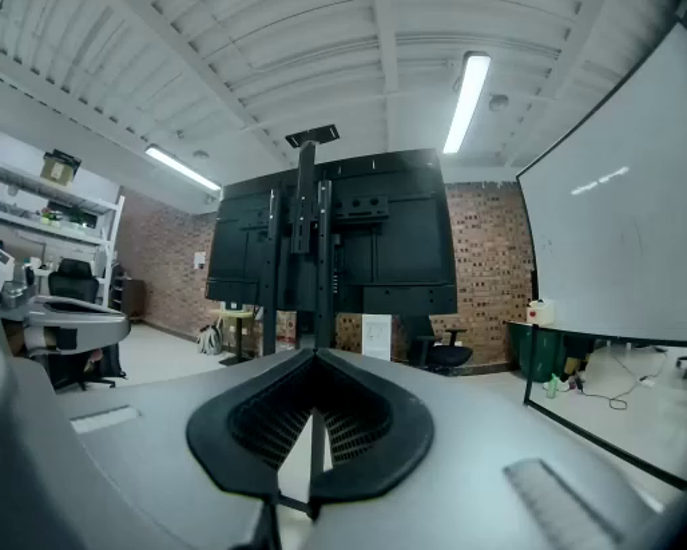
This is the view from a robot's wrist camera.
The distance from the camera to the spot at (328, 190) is sixty-nine centimetres.
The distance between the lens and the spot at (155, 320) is three hundred twenty-one centimetres.
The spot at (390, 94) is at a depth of one hundred thirty-three centimetres.
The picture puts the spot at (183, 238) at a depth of three hundred twenty-three centimetres.
